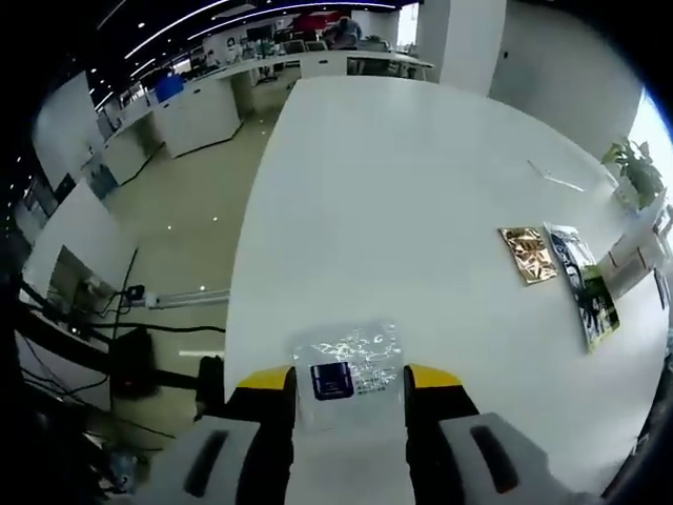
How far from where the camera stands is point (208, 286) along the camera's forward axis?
0.938 m

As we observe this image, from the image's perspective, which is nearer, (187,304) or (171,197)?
(187,304)

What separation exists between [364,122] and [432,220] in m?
0.212

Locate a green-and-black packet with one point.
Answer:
(584,289)

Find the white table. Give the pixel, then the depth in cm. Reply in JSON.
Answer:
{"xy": [400, 179], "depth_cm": 20.6}

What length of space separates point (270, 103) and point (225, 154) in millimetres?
1438

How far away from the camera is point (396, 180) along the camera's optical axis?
8.06 inches

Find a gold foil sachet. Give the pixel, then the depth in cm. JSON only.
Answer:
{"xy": [526, 253], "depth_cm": 16.0}

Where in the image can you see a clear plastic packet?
(349, 368)

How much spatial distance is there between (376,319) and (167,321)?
1.196 meters

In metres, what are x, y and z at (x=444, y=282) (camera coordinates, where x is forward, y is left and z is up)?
(0.147, -0.069, -0.011)

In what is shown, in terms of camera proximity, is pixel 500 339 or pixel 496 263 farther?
pixel 496 263

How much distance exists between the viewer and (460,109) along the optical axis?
37.2 centimetres

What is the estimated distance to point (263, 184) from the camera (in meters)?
0.204

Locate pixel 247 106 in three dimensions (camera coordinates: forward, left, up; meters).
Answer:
(2.098, 1.270, 2.062)

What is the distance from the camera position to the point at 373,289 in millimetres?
145

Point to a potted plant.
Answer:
(636, 168)

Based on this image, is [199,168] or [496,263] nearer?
[496,263]

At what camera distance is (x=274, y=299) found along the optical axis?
141mm

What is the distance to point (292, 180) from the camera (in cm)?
20.5

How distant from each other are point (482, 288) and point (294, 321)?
135 millimetres

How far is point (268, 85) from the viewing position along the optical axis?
301.8 cm
